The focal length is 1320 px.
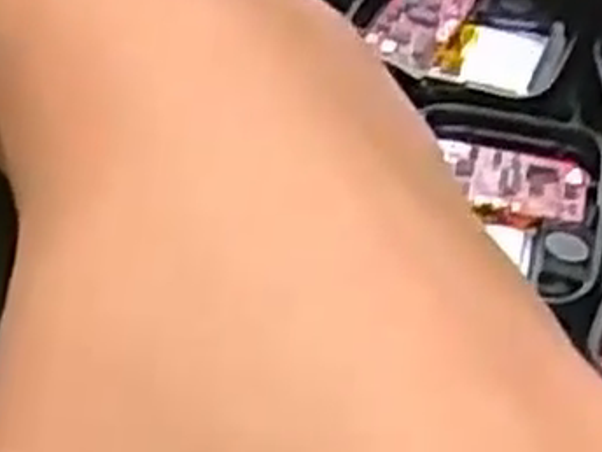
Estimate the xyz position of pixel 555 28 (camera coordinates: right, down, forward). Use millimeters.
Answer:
(49, -38, 255)

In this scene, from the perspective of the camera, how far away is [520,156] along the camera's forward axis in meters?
0.23

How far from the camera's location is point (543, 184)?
0.23m

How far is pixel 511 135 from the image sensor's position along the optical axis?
23.3 centimetres

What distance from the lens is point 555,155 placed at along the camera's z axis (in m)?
0.23

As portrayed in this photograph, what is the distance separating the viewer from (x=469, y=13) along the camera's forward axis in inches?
10.21

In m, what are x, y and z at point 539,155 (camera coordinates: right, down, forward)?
(0.042, -0.012, 0.230)

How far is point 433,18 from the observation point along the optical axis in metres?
0.26

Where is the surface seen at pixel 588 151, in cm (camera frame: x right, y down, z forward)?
(5.0, -1.3, 22.7)

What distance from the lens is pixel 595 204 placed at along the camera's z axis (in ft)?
0.74

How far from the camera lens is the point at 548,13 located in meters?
0.25

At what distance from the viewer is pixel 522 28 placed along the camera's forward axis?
0.26 meters
